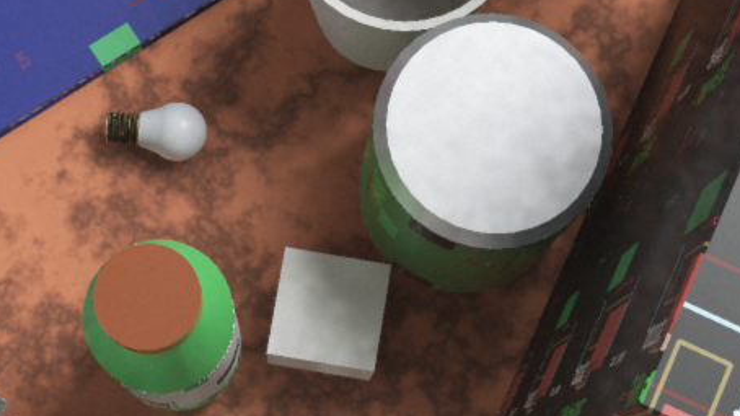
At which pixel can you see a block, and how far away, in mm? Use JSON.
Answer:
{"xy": [328, 314], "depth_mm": 599}

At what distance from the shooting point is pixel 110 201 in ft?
2.096

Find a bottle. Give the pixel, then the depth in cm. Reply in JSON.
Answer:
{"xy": [163, 323], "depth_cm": 49.3}

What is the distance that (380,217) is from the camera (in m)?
0.586

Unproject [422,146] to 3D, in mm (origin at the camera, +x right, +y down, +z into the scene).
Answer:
(16, -19, 535)

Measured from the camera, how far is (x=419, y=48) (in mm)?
541

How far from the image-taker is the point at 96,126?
25.33 inches

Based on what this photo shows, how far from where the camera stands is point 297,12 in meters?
0.655

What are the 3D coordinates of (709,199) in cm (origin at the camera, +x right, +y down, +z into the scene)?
(7.1, -0.2, 36.7)

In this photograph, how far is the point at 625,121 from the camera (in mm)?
653

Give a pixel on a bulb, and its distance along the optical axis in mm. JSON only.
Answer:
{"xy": [160, 129], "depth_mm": 625}

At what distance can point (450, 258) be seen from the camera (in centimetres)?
56.4

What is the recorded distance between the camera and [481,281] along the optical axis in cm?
60.7
